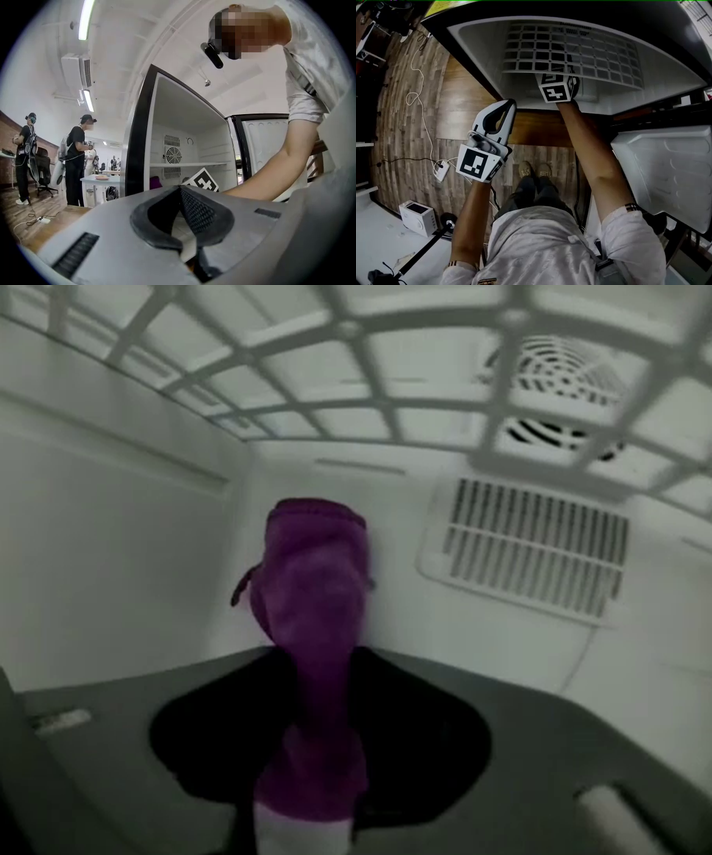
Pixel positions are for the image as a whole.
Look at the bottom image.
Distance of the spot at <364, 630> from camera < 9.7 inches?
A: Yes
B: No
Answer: A
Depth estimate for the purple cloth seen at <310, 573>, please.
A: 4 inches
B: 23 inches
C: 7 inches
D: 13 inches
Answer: A
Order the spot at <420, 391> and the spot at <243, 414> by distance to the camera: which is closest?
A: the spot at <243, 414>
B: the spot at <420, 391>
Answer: B
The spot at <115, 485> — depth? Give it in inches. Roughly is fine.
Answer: 3 inches
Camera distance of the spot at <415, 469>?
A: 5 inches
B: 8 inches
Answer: A
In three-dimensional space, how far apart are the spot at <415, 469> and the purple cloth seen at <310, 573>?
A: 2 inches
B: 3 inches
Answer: B
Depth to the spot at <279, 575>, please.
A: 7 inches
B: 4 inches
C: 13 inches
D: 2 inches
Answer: B
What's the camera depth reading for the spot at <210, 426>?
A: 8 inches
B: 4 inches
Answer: B
